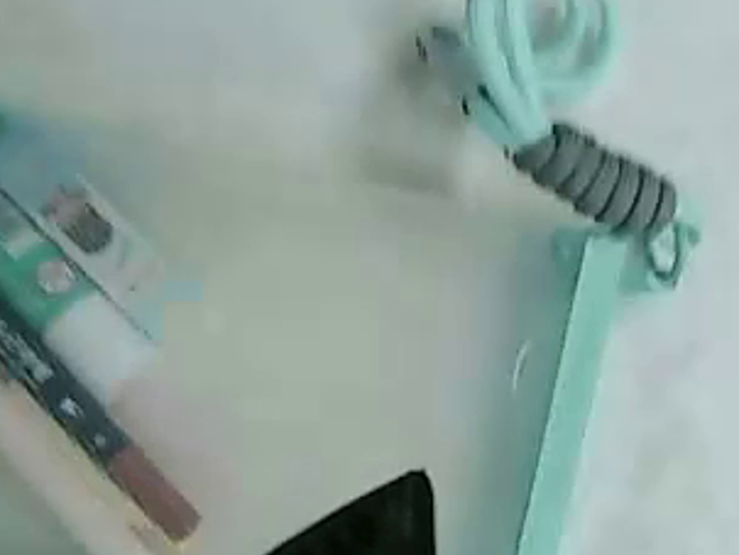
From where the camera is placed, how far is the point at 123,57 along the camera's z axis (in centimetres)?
30.1

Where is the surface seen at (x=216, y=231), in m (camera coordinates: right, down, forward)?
(-0.040, -0.012, 0.297)

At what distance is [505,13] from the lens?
273 millimetres

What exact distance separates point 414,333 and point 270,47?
0.274 ft

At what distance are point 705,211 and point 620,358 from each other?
0.147 feet

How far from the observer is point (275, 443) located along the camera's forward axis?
0.29 metres

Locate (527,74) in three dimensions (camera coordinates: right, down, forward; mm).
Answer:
(38, -49, 268)

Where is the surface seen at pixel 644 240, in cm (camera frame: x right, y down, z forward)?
(6.9, -0.9, 27.3)

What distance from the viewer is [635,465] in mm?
283

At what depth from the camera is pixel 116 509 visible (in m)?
0.29

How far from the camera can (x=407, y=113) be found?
293 mm

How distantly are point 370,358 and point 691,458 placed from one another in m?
0.09

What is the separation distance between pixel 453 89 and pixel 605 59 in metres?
0.04

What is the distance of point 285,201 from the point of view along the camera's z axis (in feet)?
0.97

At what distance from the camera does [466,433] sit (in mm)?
288

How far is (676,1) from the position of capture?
28.7 centimetres

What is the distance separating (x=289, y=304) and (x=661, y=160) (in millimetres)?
105

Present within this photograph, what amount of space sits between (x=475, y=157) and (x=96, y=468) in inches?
4.93
